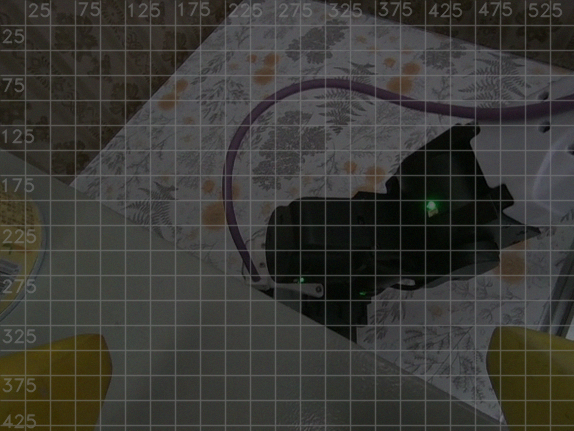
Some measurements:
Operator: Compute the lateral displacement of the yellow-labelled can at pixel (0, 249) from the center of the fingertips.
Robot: 11.7 cm to the left
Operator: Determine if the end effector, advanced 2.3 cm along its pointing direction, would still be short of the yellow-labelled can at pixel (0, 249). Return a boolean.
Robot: true
